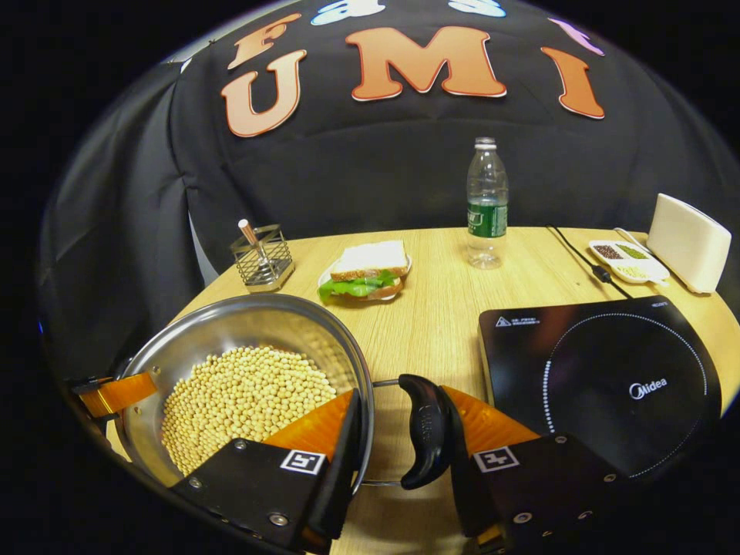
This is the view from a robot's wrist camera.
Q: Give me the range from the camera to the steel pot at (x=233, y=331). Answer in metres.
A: About 0.236 metres from the camera.
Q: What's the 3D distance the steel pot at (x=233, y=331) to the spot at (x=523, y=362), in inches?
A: Estimated: 11.0 inches.
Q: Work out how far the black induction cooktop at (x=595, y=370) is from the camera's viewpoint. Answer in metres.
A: That's 0.115 metres.
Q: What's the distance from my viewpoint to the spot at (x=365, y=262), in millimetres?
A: That's 362 millimetres.
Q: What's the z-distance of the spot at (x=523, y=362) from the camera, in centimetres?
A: About 14.9 centimetres from the camera.
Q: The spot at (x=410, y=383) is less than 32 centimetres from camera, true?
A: Yes.
